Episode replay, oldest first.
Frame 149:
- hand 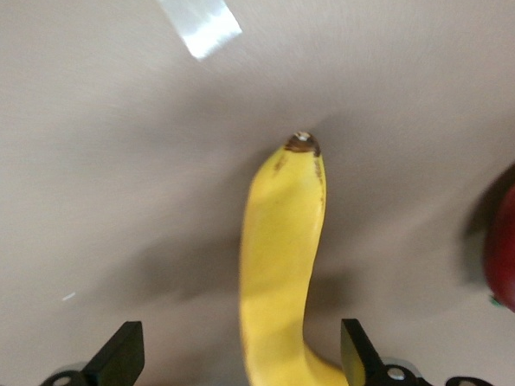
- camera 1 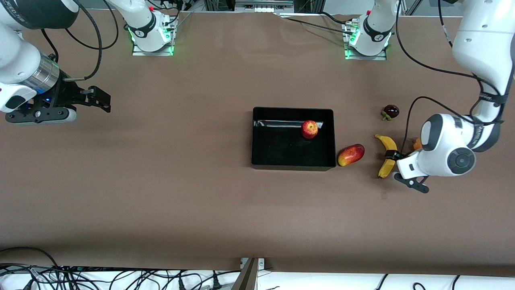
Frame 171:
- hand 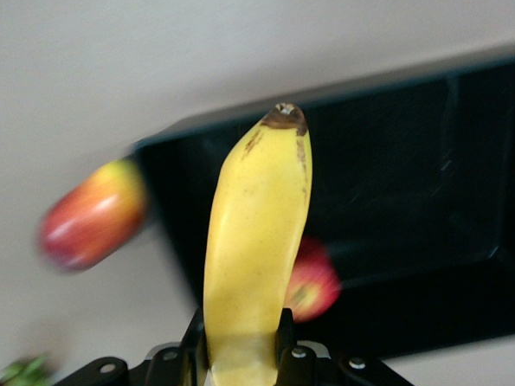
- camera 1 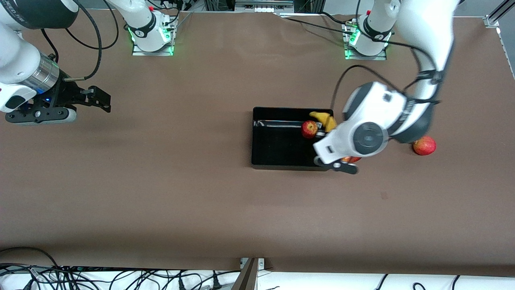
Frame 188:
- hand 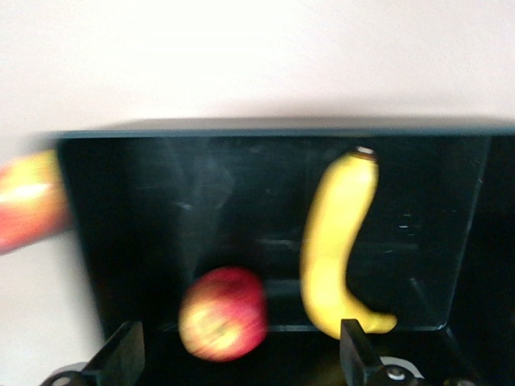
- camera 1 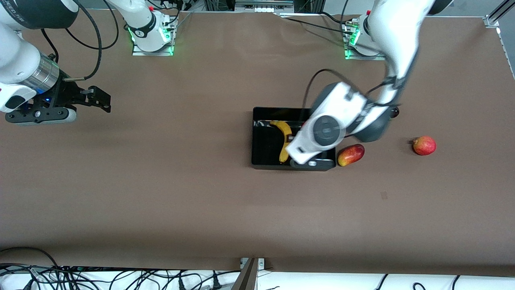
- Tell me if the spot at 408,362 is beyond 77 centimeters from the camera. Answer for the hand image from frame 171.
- No.
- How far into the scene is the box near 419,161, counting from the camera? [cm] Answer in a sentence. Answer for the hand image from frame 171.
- The distance from the camera to the box near 419,161 comes out to 31.8 centimeters.
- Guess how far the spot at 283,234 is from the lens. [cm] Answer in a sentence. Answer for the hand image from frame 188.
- The spot at 283,234 appears at a camera distance of 31.3 centimeters.
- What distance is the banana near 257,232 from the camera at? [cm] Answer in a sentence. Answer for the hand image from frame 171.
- The image puts the banana near 257,232 at a depth of 13.5 centimeters.
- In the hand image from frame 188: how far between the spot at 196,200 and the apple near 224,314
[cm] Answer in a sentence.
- A straight line from the spot at 196,200 to the apple near 224,314 would be 10.1 centimeters long.
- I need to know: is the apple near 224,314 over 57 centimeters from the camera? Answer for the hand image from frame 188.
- No.
